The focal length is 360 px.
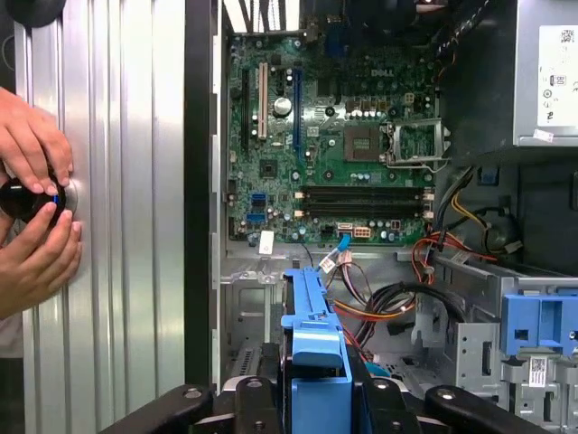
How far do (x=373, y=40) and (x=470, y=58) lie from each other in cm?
9.8

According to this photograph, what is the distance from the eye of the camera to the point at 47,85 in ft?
1.446

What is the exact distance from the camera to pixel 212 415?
3.97 inches

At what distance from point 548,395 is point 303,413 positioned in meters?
0.276

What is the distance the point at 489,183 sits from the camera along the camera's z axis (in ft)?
1.405

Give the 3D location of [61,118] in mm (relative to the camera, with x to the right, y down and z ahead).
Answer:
(-286, -129, 445)

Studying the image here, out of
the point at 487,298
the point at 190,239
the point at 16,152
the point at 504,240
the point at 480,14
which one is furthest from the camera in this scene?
the point at 504,240

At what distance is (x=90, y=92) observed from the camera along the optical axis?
443 mm

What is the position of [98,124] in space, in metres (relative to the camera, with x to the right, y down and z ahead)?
(-0.238, -0.122, 0.443)

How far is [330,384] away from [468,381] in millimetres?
225

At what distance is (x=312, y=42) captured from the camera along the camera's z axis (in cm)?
41.5

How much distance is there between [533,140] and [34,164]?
19.37 inches

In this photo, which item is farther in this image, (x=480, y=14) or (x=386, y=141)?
(x=386, y=141)

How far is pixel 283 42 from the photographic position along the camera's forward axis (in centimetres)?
41.7

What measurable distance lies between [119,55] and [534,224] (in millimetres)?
531

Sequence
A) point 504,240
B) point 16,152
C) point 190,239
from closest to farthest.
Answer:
point 190,239
point 16,152
point 504,240

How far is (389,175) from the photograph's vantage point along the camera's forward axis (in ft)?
1.381

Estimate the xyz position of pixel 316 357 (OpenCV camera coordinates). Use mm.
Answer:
(9, 46, 120)

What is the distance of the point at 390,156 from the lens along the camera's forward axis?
1.364ft

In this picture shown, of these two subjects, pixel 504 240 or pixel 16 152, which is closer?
pixel 16 152

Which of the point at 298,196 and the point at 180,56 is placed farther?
the point at 180,56

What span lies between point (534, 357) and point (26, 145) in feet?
1.738

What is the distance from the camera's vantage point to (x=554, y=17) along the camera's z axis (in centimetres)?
27.7
